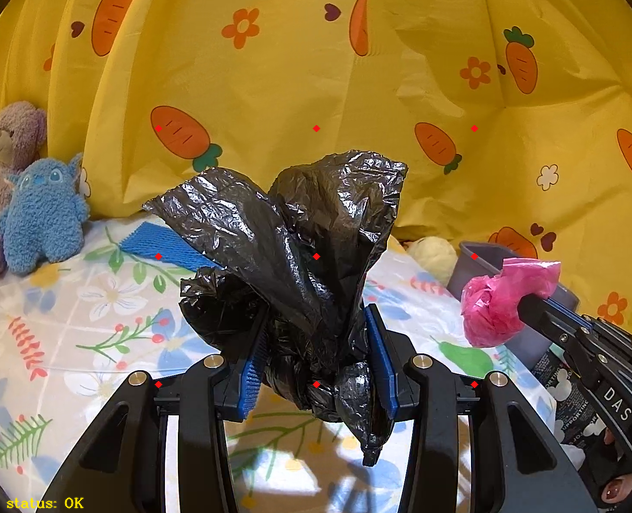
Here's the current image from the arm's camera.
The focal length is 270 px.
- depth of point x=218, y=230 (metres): 0.07
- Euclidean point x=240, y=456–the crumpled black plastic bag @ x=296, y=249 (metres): 0.18
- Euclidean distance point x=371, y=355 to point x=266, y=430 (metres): 0.15
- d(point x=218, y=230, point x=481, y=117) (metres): 0.70
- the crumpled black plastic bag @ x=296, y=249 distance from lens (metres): 0.08
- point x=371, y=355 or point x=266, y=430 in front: point x=371, y=355
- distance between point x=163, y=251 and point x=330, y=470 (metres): 0.34
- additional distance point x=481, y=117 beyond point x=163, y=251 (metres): 0.16
